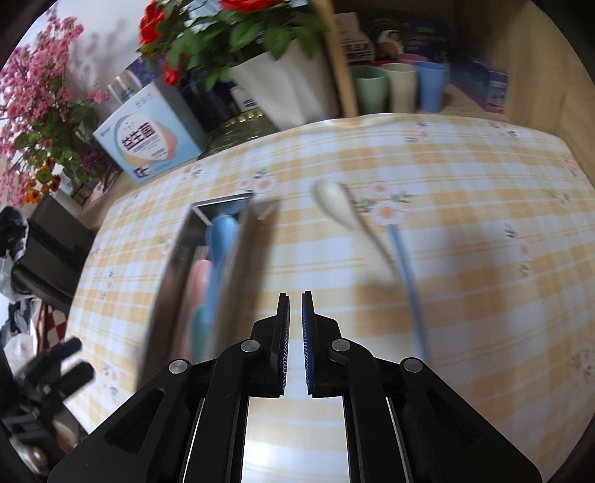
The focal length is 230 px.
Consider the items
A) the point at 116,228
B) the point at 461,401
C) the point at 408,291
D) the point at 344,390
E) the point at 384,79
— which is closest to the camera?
the point at 461,401

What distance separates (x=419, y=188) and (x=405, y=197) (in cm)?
2.5

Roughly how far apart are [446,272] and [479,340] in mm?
75

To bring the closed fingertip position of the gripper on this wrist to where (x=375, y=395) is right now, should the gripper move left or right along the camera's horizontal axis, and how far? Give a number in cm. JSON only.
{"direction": "right", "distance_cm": 2.3}

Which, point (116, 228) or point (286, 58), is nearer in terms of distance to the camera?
point (286, 58)

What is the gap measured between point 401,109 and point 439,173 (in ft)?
0.663

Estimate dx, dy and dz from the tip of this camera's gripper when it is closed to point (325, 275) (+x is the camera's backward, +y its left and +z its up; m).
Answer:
(-0.092, -0.029, 0.008)

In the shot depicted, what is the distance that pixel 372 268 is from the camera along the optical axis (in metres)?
0.210

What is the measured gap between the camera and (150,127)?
42.0 cm

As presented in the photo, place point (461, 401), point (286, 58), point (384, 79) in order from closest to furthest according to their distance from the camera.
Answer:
point (461, 401), point (286, 58), point (384, 79)

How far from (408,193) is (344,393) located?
0.241m

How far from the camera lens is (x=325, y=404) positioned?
0.157 metres

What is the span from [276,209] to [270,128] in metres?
0.287

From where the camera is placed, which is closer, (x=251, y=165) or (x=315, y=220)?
(x=315, y=220)

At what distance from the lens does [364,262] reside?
216 mm

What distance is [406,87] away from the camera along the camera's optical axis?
307 millimetres

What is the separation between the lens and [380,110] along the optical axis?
1.138ft

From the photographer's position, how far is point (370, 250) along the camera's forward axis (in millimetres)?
221

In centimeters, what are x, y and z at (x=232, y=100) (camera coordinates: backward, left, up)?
(-54.5, 17.6, 42.0)

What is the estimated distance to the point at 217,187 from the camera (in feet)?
1.171

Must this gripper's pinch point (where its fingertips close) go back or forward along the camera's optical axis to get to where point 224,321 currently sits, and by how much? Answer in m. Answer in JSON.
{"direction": "forward", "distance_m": 0.067}

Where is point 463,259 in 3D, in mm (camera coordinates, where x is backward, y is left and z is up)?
(-183, -168, -12)

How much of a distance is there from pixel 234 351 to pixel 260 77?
35.9 cm

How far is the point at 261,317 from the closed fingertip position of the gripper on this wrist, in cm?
9.9

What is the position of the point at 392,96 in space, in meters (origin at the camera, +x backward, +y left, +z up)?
(-0.330, -0.183, 0.280)

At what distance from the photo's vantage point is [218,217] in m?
0.284
